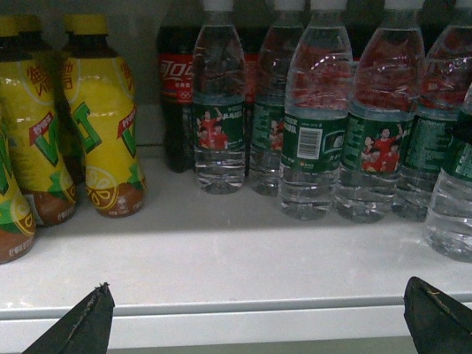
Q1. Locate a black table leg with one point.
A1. I can't tell, because I don't see any black table leg.

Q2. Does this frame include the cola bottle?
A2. Yes

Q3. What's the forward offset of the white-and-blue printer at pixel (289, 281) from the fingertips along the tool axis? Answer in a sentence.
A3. I can't find the white-and-blue printer in this picture.

